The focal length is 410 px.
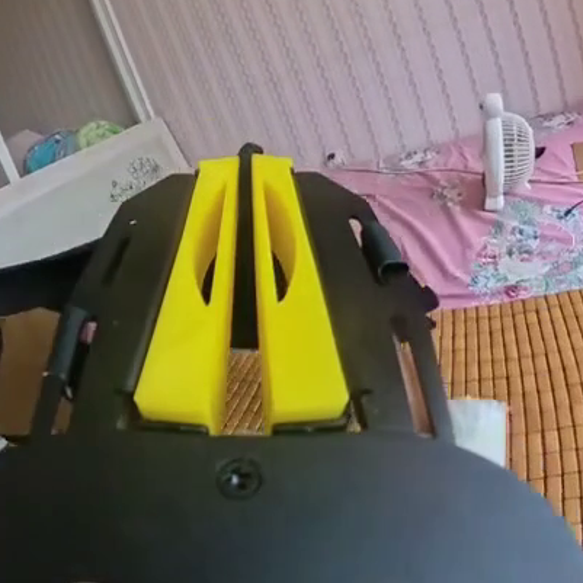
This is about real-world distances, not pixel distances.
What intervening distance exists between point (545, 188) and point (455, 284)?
53.5 centimetres

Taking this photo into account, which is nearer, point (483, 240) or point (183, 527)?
point (183, 527)

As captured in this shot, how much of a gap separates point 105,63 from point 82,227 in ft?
3.941

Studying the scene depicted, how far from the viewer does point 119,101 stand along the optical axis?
2.155 m

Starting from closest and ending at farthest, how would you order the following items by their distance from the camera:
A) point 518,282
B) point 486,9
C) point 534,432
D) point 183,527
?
1. point 183,527
2. point 534,432
3. point 518,282
4. point 486,9

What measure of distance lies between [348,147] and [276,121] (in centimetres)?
40.5

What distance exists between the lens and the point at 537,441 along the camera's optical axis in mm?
642

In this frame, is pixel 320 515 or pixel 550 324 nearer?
pixel 320 515

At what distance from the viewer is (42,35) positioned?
1.683m

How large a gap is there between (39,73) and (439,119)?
2140 mm

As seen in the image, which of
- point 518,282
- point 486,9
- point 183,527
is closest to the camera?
point 183,527

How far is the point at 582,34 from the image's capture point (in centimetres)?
135.8

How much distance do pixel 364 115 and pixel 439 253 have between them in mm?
1013

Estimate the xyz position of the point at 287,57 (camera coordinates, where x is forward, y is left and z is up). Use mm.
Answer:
(1789, 1, 1141)

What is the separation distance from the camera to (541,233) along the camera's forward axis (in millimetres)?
1059

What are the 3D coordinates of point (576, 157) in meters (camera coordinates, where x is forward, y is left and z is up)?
(1.267, -1.068, 0.403)

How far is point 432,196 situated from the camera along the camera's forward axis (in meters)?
1.463

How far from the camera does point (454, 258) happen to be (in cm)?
114.5

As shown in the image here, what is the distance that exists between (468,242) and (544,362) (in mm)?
503

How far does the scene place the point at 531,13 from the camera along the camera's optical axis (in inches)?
54.12

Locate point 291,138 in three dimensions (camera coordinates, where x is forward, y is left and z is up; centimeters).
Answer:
(204.4, -1.0, 79.2)

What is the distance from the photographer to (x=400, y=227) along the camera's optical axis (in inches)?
54.61

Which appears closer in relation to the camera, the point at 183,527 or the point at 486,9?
the point at 183,527
